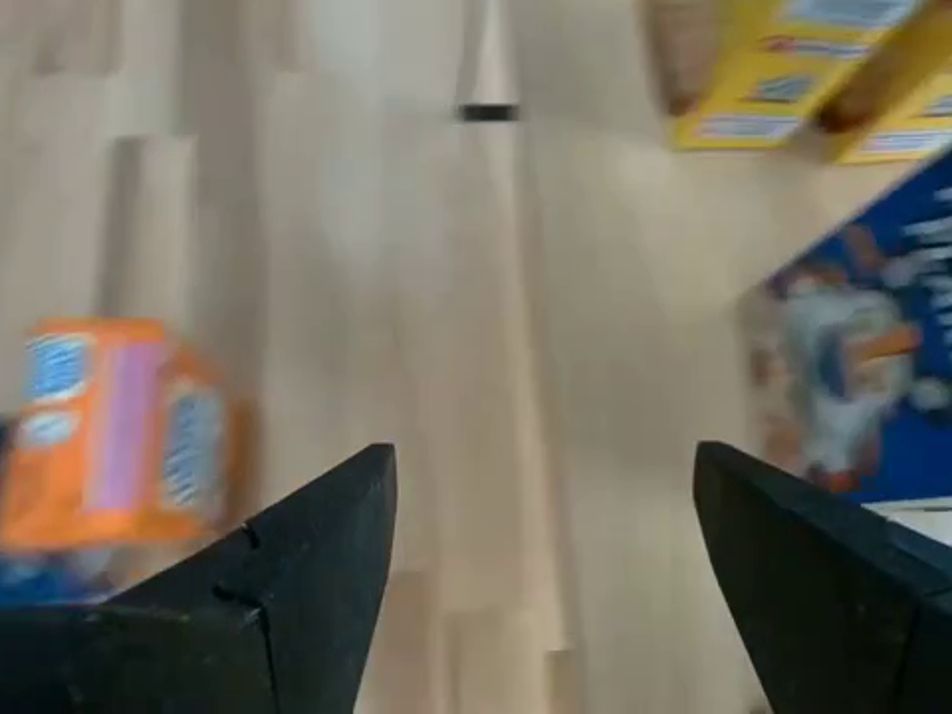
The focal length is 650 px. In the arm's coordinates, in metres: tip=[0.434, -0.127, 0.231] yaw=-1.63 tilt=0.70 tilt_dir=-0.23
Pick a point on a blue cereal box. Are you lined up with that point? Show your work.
Blue cereal box: at (931, 328)
Going straight down, the gripper lands at: (448, 540)
Gap right in the image ≈ 0.089 m
Gap up in the image ≈ 0.034 m
Image right, in the arm's axes = (cos(yaw), sin(yaw)) = (cos(-1.63), sin(-1.63)) = (-0.059, -0.998)
Image up, in the arm's axes = (-sin(yaw), cos(yaw)) = (0.998, -0.059)
Move = gap right * image right + gap up * image up = 0.089 * (-0.059, -0.998) + 0.034 * (0.998, -0.059) = (0.029, -0.091) m
Target = tip + move = (0.434, -0.127) + (0.029, -0.091) = (0.463, -0.218) m
Distance to move = sqrt(0.029^2 + (-0.091)^2) = 0.096 m
Lined up (within 0.02 m)? 0.096 >= 0.02, so no
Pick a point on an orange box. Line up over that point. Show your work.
Orange box: at (119, 449)
Going straight down, the gripper lands at: (448, 540)
Gap right in the image ≈ -0.114 m
Gap up in the image ≈ 0.020 m
Image right, in the arm's axes = (cos(yaw), sin(yaw)) = (cos(-1.63), sin(-1.63)) = (-0.059, -0.998)
Image up, in the arm's axes = (-sin(yaw), cos(yaw)) = (0.998, -0.059)
Move = gap right * image right + gap up * image up = -0.114 * (-0.059, -0.998) + 0.020 * (0.998, -0.059) = (0.027, 0.113) m
Target = tip + move = (0.434, -0.127) + (0.027, 0.113) = (0.461, -0.014) m
Distance to move = sqrt(0.027^2 + 0.113^2) = 0.116 m
Lined up to begin with (within 0.02 m)? 0.116 >= 0.02, so no
